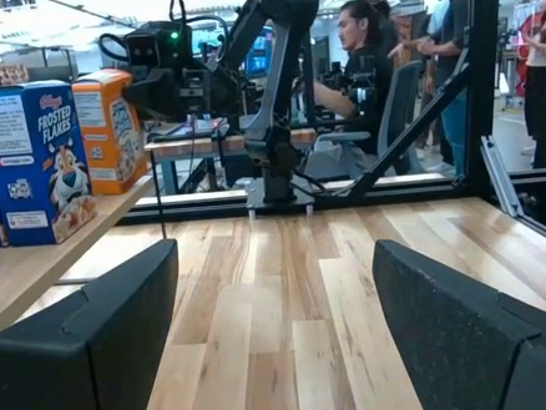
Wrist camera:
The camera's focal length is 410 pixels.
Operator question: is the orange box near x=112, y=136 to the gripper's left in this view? Yep
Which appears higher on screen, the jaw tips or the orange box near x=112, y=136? The orange box near x=112, y=136
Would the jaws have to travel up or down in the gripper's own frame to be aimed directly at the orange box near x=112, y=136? Down
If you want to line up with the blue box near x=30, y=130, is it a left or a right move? Left
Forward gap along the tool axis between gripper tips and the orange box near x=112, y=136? Approximately 322 mm
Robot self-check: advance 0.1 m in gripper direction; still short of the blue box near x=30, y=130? Yep
